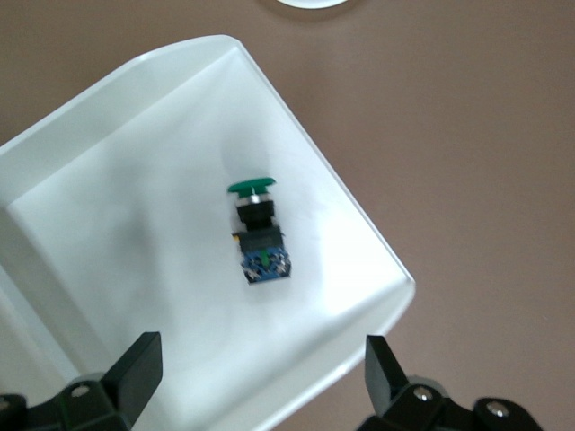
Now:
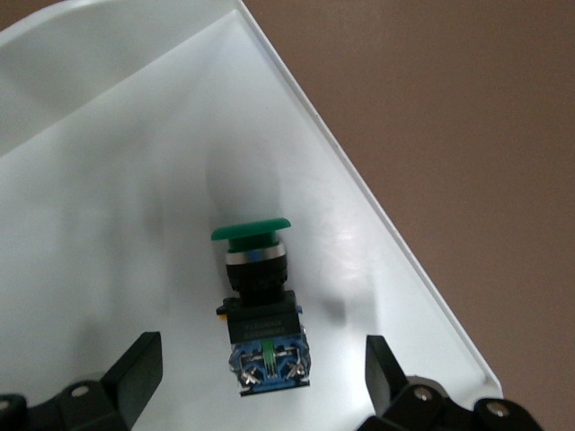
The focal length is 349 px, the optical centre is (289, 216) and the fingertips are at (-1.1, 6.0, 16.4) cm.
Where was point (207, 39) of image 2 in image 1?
[216, 69]
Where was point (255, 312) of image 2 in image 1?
[255, 233]
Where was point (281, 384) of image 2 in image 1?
[273, 277]
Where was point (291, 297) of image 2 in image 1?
[277, 225]
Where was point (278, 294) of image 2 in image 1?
[269, 222]
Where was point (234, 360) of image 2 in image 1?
[244, 263]
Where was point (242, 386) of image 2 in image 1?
[248, 280]
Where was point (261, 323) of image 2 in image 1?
[259, 240]
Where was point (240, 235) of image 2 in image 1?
[244, 188]
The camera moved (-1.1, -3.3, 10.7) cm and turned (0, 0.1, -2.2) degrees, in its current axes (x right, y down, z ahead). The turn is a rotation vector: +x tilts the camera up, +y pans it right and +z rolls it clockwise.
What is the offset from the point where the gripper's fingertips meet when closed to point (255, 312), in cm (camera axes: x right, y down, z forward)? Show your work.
Same point in image 1: (255, 233)
Lens distortion: small
Corrected for the turn = (255, 233) rotated by (0, -0.1, 2.2) degrees = (254, 232)
Parallax in y = 232 − 312 = -80 px
Pixels from centre = 232 − 216 = 16 px
Depth = (focal length × move down − pixels from centre × move ahead) / parallax = (349 × (-3.3) − 16 × 10.7) / (-80) = (-1151.7 − 171.2) / (-80) = -1322.9 / (-80) = 16.5 cm
Right of the camera = (x − centre x) × depth / focal length = (255 − 289) × 16.5 / 349 = -1.6 cm
Down from the camera = (y − centre y) × depth / focal length = (312 − 216) × 16.5 / 349 = 4.5 cm
From the fingertips = (right, down, depth) − fingertips = (-1.6, 4.5, 16.5) − (-1.1, 6.0, 16.4) = (-0.5, -1.5, 0.1) cm
Would closing now pinch that exact spot? maybe
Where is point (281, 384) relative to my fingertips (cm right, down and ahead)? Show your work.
Same point in image 1: (273, 277)
Lens distortion: small
Corrected for the turn = (273, 277) rotated by (0, -0.1, 2.2) degrees = (270, 276)
Parallax in y = 276 − 384 = -108 px
Pixels from centre = 276 − 216 = 60 px
Depth = (focal length × move down − pixels from centre × move ahead) / parallax = (349 × (-3.3) − 60 × 10.7) / (-108) = (-1151.7 − 642) / (-108) = -1793.7 / (-108) = 16.6 cm
Right of the camera = (x − centre x) × depth / focal length = (281 − 289) × 16.6 / 349 = -0.4 cm
Down from the camera = (y − centre y) × depth / focal length = (384 − 216) × 16.6 / 349 = 8.0 cm
From the fingertips = (right, down, depth) − fingertips = (-0.4, 8.0, 16.6) − (-1.1, 6.0, 16.4) = (0.7, 2.0, 0.2) cm
Would closing now pinch that exact spot? no
